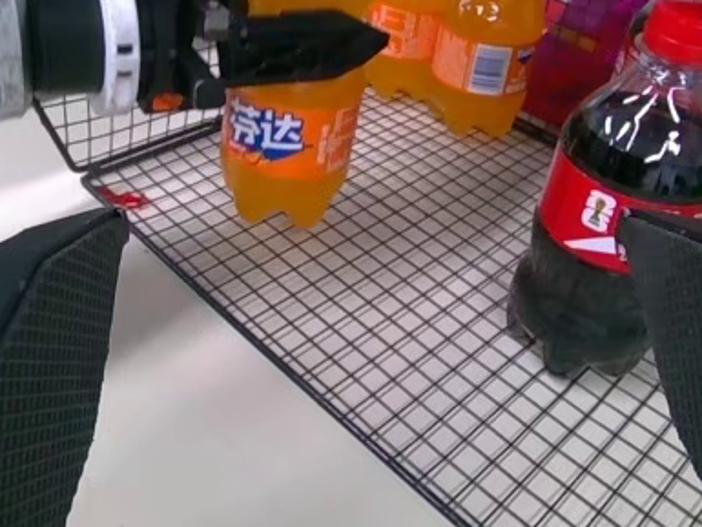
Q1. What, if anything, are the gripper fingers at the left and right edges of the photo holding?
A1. Nothing clearly visible between them

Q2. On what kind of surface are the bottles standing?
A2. The bottles are standing on a black wire mesh rack.

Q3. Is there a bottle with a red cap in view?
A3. Yes, there is a bottle with a red cap in view.

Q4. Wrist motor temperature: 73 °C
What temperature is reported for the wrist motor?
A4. The reported wrist motor temperature is 73 °C.

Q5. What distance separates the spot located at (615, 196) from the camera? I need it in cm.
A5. 26.5 cm

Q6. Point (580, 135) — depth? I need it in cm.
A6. 27.2 cm

